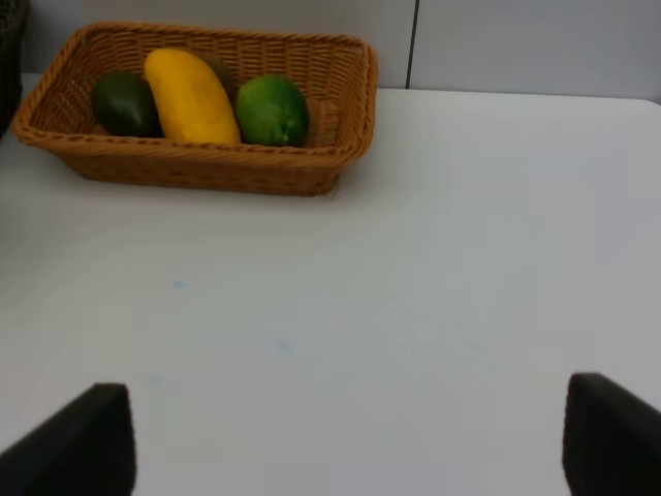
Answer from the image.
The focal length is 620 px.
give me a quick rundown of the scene A brown woven basket sits at the back left of a white tabletop, holding a yellow elongated fruit and some green ones. The rest of the table is mostly clear apart from a few faint bluish marks. Two dark, blurry gripper fingers show at the bottom corners, and part of a dark object is at the upper left edge.
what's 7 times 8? 56
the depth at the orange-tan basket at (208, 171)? 51.4 cm.
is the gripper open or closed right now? Open, fingers wide apart
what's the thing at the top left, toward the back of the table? It's a brown woven basket with produce in it.
